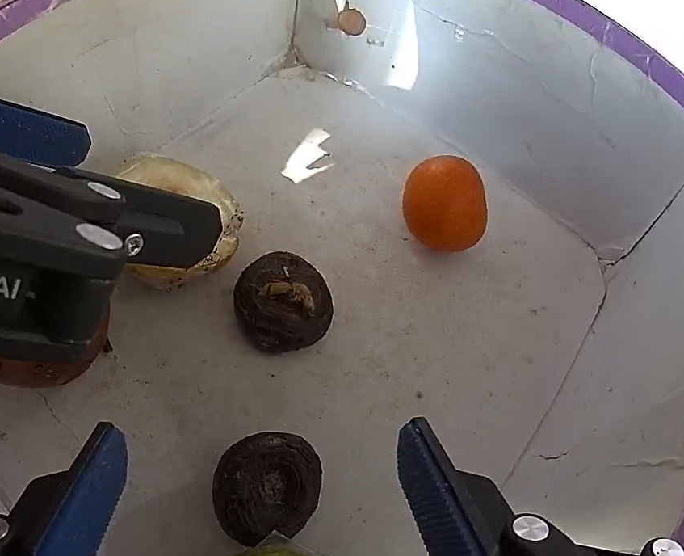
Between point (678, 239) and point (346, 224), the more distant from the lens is point (346, 224).
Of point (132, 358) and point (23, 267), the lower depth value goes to point (23, 267).
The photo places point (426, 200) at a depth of 22.2 centimetres.
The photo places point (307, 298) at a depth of 19.3 centimetres.
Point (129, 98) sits 22.0 centimetres from the camera.
